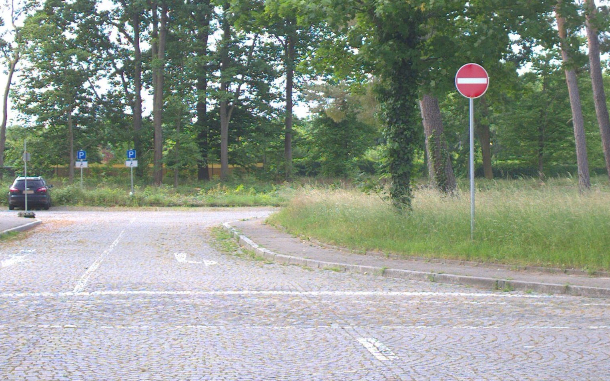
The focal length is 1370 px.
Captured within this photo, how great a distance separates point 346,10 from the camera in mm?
25561

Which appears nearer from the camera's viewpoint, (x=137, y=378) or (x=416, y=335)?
(x=137, y=378)

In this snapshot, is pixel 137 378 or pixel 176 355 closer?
pixel 137 378

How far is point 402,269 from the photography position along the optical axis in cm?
2194

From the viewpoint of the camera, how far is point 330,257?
2472 cm

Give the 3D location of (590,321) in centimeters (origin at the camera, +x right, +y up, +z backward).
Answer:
(310, -141, -1491)

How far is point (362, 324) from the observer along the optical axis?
1410 cm

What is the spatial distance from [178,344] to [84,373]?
5.92 feet

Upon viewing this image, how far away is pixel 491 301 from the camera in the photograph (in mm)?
17076

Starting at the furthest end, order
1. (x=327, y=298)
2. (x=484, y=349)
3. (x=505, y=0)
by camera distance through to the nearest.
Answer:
(x=505, y=0) > (x=327, y=298) > (x=484, y=349)

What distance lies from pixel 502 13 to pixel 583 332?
566 inches

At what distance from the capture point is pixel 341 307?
1605 centimetres

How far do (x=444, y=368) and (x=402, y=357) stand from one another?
0.72 m

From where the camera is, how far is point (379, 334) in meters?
13.1

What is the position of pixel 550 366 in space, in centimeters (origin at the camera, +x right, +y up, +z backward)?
(198, -141, -1108)

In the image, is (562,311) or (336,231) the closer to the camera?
(562,311)

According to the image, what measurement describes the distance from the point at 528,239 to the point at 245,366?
39.5 feet

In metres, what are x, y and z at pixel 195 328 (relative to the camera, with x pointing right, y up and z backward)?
(-1.07, -1.34, -13.47)

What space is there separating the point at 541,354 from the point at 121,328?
4201 mm

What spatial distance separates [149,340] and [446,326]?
10.8 ft

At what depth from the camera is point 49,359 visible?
11.0 m

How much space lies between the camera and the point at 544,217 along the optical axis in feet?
71.9

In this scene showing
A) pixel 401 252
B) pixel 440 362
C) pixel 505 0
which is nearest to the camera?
pixel 440 362
